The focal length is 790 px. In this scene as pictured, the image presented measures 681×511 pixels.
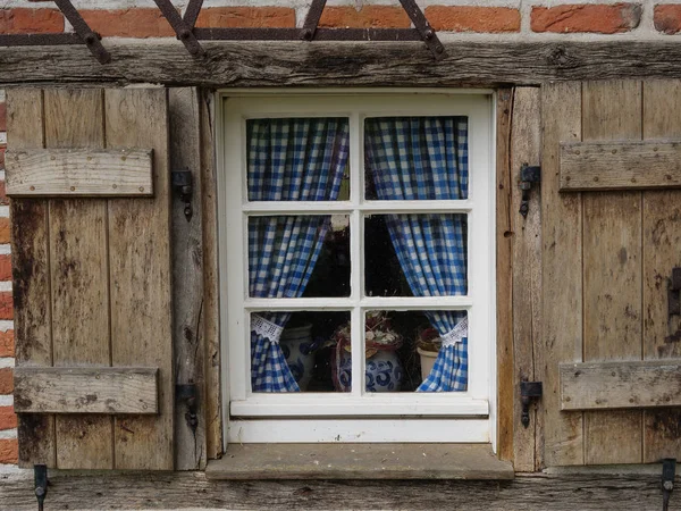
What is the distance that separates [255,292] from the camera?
2.80m

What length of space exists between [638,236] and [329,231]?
1.03 meters

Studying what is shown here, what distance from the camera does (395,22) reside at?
8.46 feet

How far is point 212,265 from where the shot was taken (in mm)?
2650

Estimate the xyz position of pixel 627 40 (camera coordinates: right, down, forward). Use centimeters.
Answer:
(93, -70, 257)

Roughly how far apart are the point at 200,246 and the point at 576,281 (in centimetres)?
122

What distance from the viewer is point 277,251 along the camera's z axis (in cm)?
280

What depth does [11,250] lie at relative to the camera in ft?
8.33

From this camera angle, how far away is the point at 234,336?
2785mm

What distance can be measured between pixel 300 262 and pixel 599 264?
101 cm

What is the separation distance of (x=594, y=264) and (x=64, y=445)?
1.80 meters

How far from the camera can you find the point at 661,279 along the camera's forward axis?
8.33 ft

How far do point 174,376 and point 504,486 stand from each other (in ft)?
3.79

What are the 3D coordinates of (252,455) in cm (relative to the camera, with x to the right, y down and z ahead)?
(-30, 68, 270)

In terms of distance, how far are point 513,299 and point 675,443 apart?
0.69 m

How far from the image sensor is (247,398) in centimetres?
282

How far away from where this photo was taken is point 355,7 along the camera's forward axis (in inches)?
101

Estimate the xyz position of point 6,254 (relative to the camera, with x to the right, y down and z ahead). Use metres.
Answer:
(-1.11, 0.00, 2.62)
